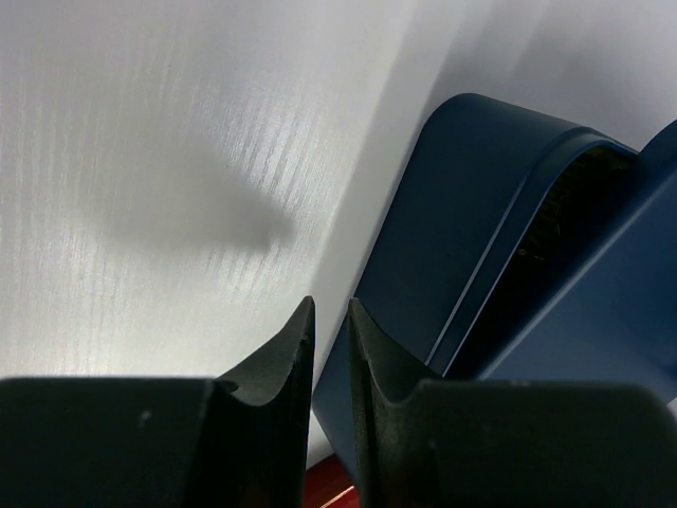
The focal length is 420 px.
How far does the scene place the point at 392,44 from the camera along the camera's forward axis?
142 mm

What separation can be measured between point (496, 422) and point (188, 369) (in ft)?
0.524

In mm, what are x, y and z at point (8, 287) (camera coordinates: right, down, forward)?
(-98, 9, 122)

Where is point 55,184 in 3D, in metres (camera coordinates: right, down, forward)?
(-0.079, -0.020, 0.114)

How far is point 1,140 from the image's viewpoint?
0.104 metres

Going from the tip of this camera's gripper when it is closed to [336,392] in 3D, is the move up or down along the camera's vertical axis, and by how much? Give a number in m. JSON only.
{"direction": "down", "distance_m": 0.047}

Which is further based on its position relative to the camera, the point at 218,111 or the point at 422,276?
the point at 422,276

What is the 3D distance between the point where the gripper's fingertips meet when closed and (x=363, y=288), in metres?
0.041

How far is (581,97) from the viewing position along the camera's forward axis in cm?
20.2

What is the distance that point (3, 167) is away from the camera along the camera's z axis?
0.107m

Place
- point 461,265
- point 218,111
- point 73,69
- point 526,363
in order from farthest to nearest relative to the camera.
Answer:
point 526,363 > point 461,265 > point 218,111 > point 73,69

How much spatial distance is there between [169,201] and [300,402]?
81 millimetres

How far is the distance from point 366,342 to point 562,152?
8.7 centimetres

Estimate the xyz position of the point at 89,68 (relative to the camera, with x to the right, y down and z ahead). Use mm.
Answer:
(-64, -48, 105)

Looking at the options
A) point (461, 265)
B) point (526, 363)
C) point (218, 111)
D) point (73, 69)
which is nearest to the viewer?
point (73, 69)

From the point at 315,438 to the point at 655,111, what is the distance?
274 millimetres

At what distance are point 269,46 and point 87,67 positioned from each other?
0.049m

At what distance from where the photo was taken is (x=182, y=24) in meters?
0.110

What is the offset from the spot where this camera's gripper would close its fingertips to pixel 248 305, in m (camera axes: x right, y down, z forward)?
(-0.034, 0.002, 0.018)

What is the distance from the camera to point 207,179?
134 millimetres

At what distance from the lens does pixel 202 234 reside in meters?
0.143

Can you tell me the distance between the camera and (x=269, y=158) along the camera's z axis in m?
0.141

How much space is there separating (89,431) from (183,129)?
10.8cm

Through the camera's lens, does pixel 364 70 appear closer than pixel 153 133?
No

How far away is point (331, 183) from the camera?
0.517ft

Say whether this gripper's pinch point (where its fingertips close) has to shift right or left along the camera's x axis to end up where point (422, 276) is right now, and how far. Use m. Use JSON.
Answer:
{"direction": "right", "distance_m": 0.035}

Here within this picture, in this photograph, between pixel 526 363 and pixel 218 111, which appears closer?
pixel 218 111
